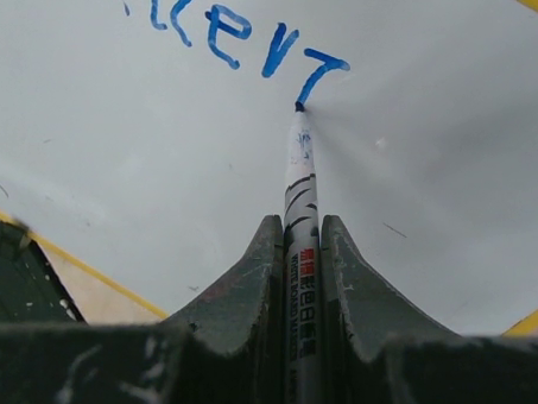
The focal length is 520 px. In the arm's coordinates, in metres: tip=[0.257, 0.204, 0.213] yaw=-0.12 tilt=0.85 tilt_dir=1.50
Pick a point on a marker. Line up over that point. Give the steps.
Marker: pixel (298, 166)
Spot straight below the gripper: (329, 180)
Gap right in the picture: about -0.004 m
Gap up in the picture: about 0.018 m
Picture right, in the arm's axes = (cos(yaw), sin(yaw)) = (cos(-0.12), sin(-0.12)) = (0.993, -0.120)
Picture up, in the arm's axes = (-sin(yaw), cos(yaw)) = (0.120, 0.993)
Move = gap right * picture right + gap up * picture up = -0.004 * (0.993, -0.120) + 0.018 * (0.120, 0.993) = (-0.002, 0.018) m
Target = tip + move = (0.257, 0.204) + (-0.002, 0.018) = (0.255, 0.222) m
Length of the move = sqrt((-0.002)^2 + 0.018^2) = 0.018 m
Lined up before moving (within 0.02 m)? 0.018 < 0.02, so yes
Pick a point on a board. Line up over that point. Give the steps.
Board: pixel (109, 18)
Spot straight below the gripper: (329, 180)
Gap right in the picture: about -0.082 m
Gap up in the picture: about 0.073 m
Picture right, in the arm's axes = (cos(yaw), sin(yaw)) = (cos(-0.12), sin(-0.12)) = (0.993, -0.120)
Picture up, in the arm's axes = (-sin(yaw), cos(yaw)) = (0.120, 0.993)
Move = gap right * picture right + gap up * picture up = -0.082 * (0.993, -0.120) + 0.073 * (0.120, 0.993) = (-0.073, 0.082) m
Target = tip + move = (0.257, 0.204) + (-0.073, 0.082) = (0.184, 0.286) m
Length of the move = sqrt((-0.073)^2 + 0.082^2) = 0.110 m
Lined up before moving (within 0.02 m)? 0.110 >= 0.02, so no
